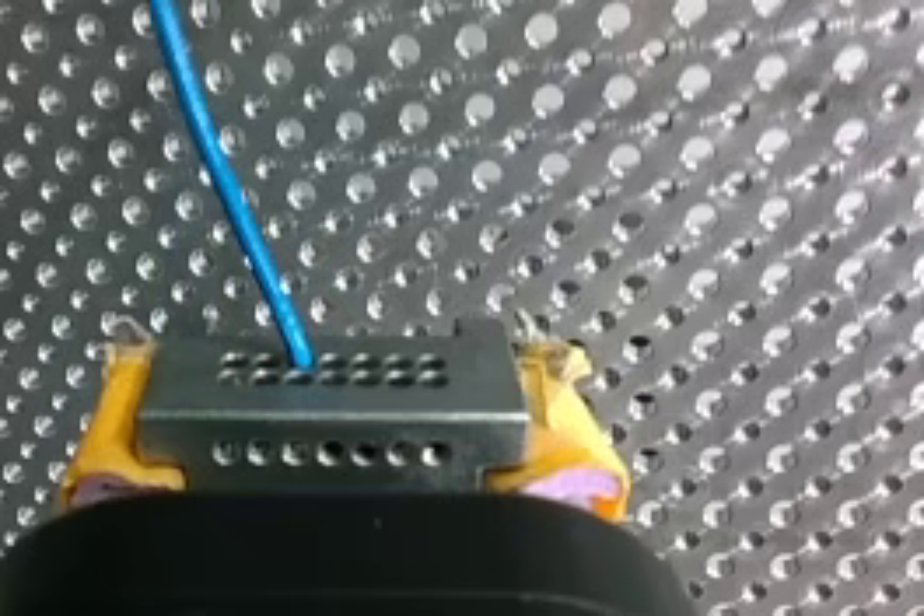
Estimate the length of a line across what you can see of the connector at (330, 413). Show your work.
True span ~ 4.1 cm
Opposite edges: (131, 424), (522, 404)
Span in the image = sqrt((522 - 131)**2 + (424 - 404)**2) = 392 px
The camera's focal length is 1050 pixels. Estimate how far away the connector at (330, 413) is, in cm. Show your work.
Depth = focal length * true span / span in the image = 1050 * 4.1 / 392 = 11.0 cm
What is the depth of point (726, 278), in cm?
31.3
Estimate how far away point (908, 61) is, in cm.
27.9
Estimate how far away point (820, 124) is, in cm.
29.0
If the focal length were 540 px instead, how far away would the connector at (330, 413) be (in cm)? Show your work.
Depth = focal length * true span / span in the image = 540 * 4.1 / 392 = 5.6 cm
